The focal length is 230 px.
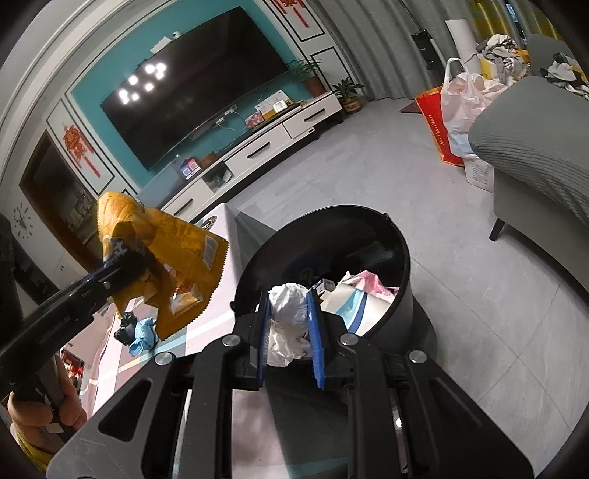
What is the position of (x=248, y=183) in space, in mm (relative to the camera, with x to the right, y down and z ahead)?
(-397, -512, 2002)

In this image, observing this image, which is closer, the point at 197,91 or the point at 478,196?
the point at 478,196

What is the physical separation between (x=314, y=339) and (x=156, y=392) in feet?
0.206

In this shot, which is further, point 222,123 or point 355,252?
point 222,123

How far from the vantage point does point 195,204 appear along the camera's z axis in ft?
6.178

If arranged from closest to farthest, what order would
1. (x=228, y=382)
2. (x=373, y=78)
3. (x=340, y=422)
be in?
(x=228, y=382), (x=340, y=422), (x=373, y=78)

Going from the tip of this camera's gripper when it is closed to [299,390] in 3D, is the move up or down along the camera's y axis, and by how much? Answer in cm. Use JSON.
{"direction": "down", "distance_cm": 15.4}

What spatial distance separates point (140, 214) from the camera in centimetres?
15.4

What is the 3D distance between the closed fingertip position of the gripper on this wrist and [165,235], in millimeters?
118

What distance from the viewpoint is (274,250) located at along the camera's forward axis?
13.66 inches

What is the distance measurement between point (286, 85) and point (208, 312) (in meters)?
2.270

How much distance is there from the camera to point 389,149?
1.208 metres

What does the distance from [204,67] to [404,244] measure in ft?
7.445

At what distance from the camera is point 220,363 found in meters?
0.065

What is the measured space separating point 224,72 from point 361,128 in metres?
1.363

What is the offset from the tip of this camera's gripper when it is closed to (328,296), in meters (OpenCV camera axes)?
(0.041, 0.030, 0.125)

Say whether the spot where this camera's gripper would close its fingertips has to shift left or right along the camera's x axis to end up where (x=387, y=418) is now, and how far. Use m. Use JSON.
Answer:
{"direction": "right", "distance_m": 0.024}

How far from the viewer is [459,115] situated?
52.0cm

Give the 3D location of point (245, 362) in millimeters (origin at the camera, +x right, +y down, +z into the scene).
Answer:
(-16, 44, 71)

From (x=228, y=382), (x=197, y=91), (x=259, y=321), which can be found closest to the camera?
(x=228, y=382)

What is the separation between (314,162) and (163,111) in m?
1.491

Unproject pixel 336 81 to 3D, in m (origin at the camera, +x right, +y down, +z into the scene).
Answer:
(0.481, -1.704, 1.994)

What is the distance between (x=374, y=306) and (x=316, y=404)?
0.158 metres

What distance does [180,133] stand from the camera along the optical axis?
1768 millimetres

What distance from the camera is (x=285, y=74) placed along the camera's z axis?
181.7cm

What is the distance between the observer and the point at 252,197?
5.806ft

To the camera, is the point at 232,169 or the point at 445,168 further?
the point at 232,169
